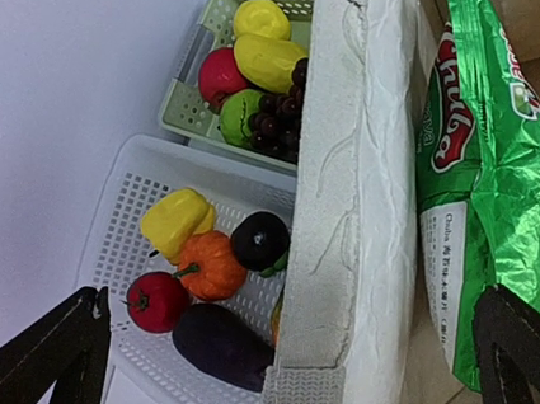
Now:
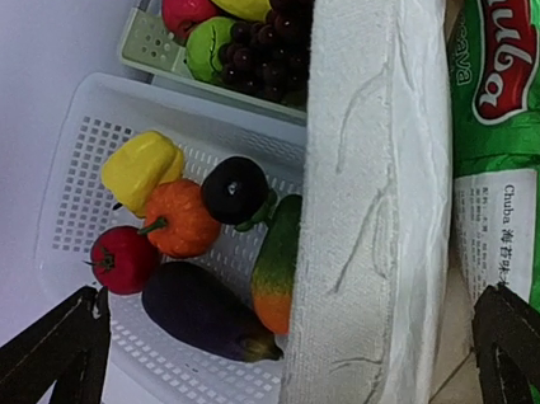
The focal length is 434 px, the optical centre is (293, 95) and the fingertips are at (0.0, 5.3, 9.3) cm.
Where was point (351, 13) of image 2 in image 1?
[329, 97]
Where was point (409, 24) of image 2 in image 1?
[375, 102]
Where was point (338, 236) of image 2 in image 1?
[317, 237]
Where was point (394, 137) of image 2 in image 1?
[359, 178]
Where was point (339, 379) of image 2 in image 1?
[318, 337]
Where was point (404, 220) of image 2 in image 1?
[366, 233]
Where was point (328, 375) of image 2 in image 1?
[309, 333]
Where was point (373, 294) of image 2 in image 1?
[341, 279]
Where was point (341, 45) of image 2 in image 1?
[322, 117]
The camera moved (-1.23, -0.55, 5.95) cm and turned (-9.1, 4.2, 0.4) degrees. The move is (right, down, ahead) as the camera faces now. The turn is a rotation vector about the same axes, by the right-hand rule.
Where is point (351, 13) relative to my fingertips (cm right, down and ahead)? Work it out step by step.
Match in image 1: (329, 97)
Lens distortion: small
Without the rotation = (329, 97) rotated by (9.1, -4.2, -0.4) degrees = (297, 27)
Shift in x = 297 − 351 = -54 px
Pixels from centre = 297 − 293 = 4 px
Depth = (focal length × move right − pixels from centre × move ahead) / shift = (434 × (-1.23) − 4 × 5.95) / (-54) = (-533.82 − 23.8) / (-54) = -557.62 / (-54) = 10.3 cm
Right of the camera = (x − centre x) × depth / focal length = (351 − 293) × 10.3 / 434 = 1.4 cm
Down from the camera = (y − centre y) × depth / focal length = (13 − 95) × 10.3 / 434 = -1.9 cm
Offset = (right, down, depth) − fingertips = (1.4, -1.9, 10.3) − (0.0, 5.3, 9.3) = (1.4, -7.2, 1.0) cm
Between the fingers? no
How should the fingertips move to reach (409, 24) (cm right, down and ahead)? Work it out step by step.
Match in image 1: (375, 102)
Lens distortion: small
Without the rotation = (375, 102) rotated by (9.1, -4.2, -0.4) degrees = (343, 32)
Shift in x = 343 − 409 = -66 px
Pixels from centre = 343 − 293 = 50 px
Depth = (focal length × move right − pixels from centre × move ahead) / shift = (434 × (-1.23) − 50 × 5.95) / (-66) = (-533.82 − 297.5) / (-66) = -831.32 / (-66) = 12.6 cm
Right of the camera = (x − centre x) × depth / focal length = (409 − 293) × 12.6 / 434 = 3.4 cm
Down from the camera = (y − centre y) × depth / focal length = (24 − 95) × 12.6 / 434 = -2.1 cm
Offset = (right, down, depth) − fingertips = (3.4, -2.1, 12.6) − (0.0, 5.3, 9.3) = (3.4, -7.4, 3.3) cm
Between the fingers? no
